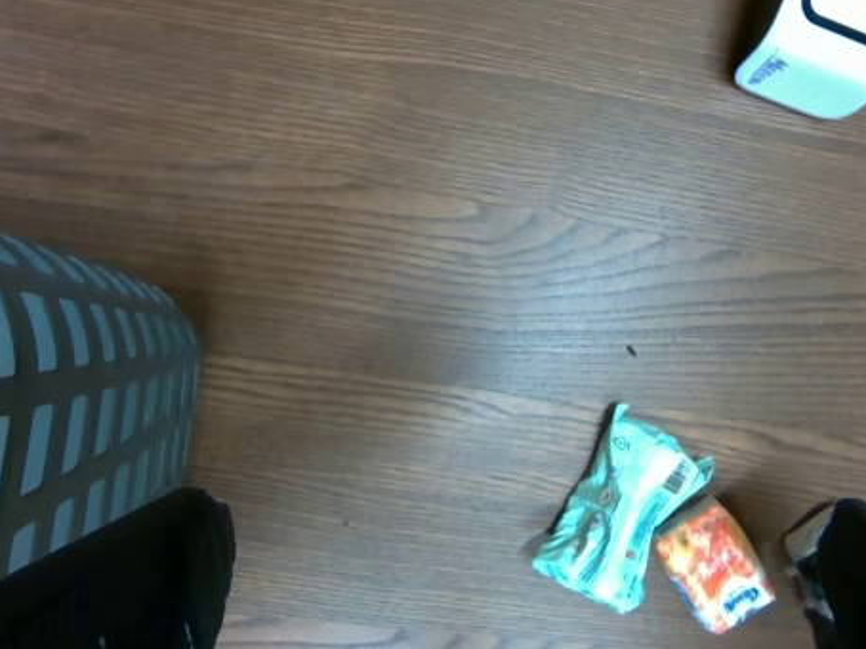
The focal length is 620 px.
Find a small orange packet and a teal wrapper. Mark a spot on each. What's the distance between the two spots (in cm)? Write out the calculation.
Small orange packet: pixel (704, 552), depth ≈ 40.2 cm
Teal wrapper: pixel (645, 476), depth ≈ 39.6 cm
Offset in the image plane ≈ 6.5 cm
Depth offset = 40.2 − 39.6 = 0.6 cm
Straight-line distance = √(offset in the image plane² + depth offset²) = √(6.5² + 0.6²) = 6.5 cm
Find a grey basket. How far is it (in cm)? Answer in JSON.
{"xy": [73, 439], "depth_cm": 21.0}
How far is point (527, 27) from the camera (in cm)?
41.7
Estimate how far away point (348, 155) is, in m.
0.400
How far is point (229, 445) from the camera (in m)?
0.390
